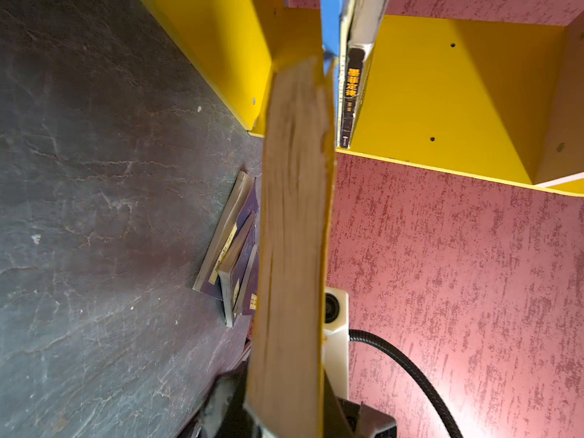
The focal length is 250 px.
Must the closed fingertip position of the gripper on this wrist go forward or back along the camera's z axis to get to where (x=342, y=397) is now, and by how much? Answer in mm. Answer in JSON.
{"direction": "back", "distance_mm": 26}

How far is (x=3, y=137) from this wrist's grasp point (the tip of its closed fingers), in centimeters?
16.8

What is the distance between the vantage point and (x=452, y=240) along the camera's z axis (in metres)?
0.700

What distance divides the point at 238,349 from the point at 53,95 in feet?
2.030

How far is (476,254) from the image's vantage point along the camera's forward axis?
2.256 feet

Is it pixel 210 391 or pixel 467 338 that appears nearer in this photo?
pixel 210 391

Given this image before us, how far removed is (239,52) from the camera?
11.68 inches

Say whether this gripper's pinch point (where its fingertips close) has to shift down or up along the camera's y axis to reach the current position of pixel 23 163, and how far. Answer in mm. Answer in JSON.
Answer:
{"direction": "up", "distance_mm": 78}

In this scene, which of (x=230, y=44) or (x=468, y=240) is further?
(x=468, y=240)

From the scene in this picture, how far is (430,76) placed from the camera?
14.08 inches

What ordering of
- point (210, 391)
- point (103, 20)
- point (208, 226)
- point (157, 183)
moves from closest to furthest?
point (103, 20) < point (157, 183) < point (208, 226) < point (210, 391)

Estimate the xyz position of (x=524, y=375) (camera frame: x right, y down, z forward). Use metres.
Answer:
(0.585, 0.369, 0.647)

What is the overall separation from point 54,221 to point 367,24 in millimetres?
233

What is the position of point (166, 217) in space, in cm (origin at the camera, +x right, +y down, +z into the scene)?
(-13.0, -0.1, 24.9)

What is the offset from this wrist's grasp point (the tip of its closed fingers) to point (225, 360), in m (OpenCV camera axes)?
(-0.145, 0.244, 0.450)

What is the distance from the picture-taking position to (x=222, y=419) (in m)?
0.062

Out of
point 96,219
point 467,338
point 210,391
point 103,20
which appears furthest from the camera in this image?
point 467,338

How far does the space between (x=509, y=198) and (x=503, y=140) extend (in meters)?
0.470

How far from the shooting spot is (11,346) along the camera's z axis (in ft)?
0.455

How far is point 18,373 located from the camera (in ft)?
0.479

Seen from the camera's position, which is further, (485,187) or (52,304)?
(485,187)

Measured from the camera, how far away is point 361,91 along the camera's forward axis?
0.249m

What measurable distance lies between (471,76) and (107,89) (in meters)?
0.429

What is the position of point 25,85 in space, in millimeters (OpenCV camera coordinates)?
(-138, -65, 121)

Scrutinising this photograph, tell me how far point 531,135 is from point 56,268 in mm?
514

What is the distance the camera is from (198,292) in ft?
1.155

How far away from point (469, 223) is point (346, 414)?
0.792 metres
